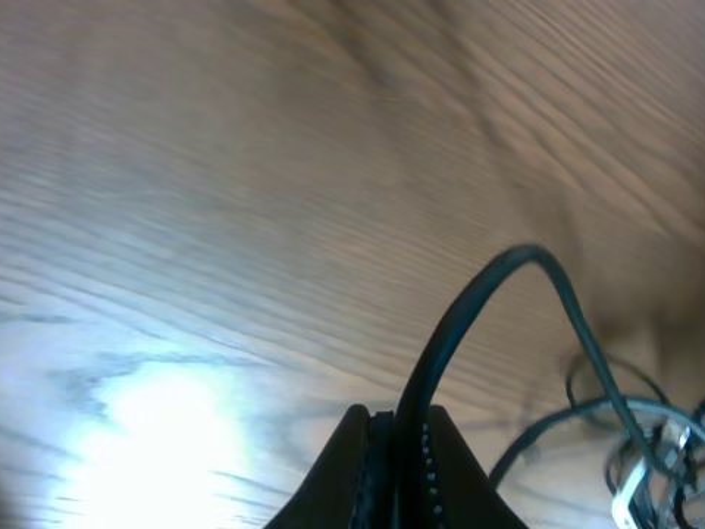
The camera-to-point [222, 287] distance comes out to 0.28 metres.
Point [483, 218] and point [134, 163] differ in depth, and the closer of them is point [134, 163].
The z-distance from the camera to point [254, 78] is 0.26 metres.
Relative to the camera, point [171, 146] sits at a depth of 0.26 metres.
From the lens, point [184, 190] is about 0.26 metres away.
